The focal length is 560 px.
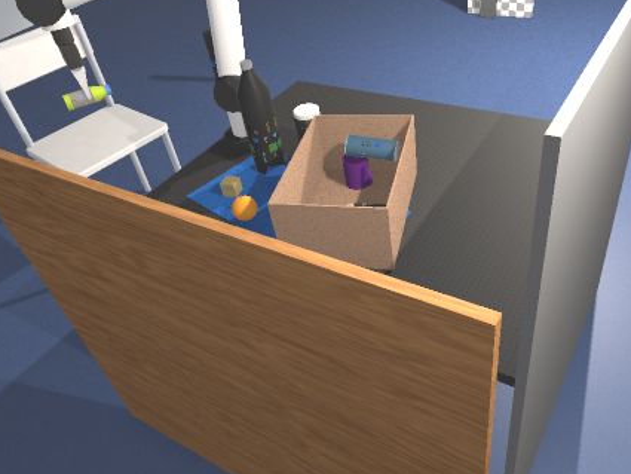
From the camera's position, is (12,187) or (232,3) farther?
(232,3)

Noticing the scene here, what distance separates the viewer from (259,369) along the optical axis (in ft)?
3.400

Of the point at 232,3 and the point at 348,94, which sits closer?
the point at 232,3

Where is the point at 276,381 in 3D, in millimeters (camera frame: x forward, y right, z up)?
(1025, -69, -261)

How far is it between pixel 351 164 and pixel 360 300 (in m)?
0.828

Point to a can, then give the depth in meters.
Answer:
(371, 147), 1.406 meters

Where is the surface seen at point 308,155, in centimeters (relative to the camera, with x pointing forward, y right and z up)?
(142.9, -1.8, 20.6)

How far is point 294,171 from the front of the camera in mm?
1342

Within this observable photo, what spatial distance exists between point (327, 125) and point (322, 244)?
1.283 ft

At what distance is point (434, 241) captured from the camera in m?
1.283

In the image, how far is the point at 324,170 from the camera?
1.569 metres

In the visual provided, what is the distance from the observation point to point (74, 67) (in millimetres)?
1578

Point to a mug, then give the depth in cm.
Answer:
(357,173), 144.6 cm

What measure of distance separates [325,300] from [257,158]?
2.923 feet

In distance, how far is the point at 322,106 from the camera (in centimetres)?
187.8

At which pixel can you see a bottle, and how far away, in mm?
(259,119), 1499 mm

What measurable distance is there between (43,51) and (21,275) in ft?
3.051

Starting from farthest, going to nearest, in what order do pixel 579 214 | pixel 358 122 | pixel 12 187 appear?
pixel 358 122, pixel 12 187, pixel 579 214

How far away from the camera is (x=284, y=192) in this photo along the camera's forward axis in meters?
1.285

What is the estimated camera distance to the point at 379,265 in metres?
1.236
